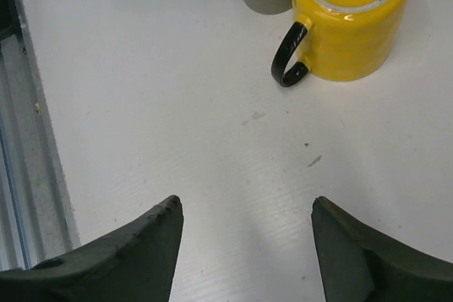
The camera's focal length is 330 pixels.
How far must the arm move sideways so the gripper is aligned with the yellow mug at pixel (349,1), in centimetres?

6.8 centimetres right

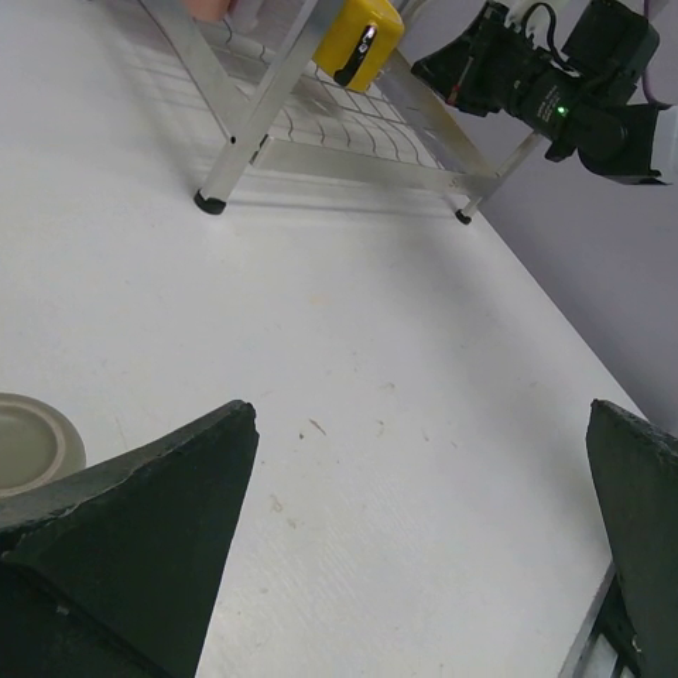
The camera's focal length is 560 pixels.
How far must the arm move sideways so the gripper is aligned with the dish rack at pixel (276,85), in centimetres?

10.4 centimetres left

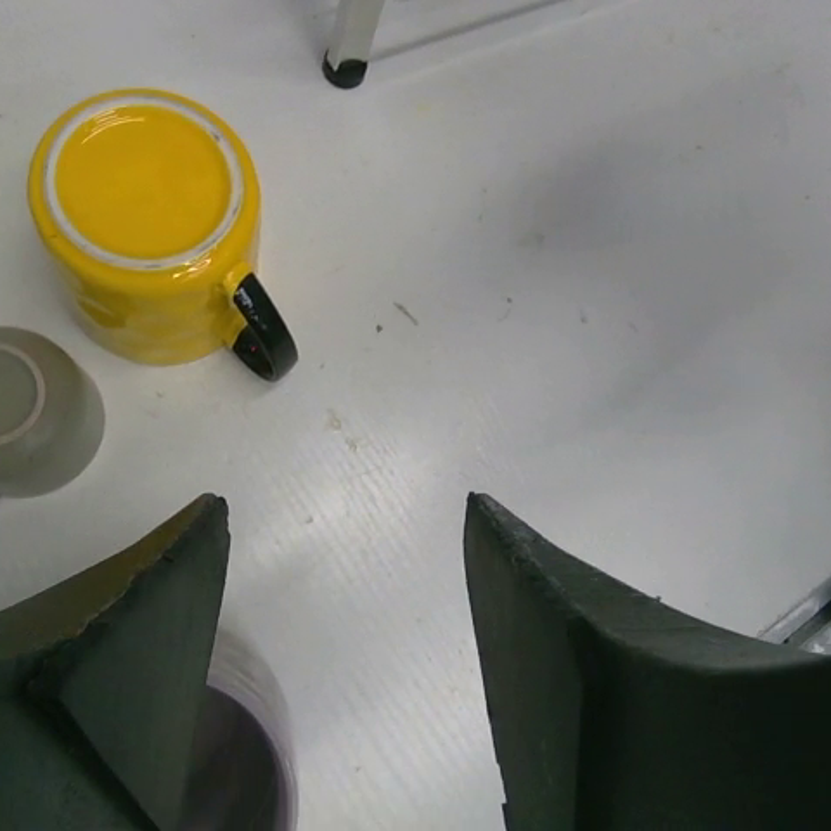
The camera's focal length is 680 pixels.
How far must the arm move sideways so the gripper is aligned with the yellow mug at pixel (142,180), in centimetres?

7.7 centimetres left

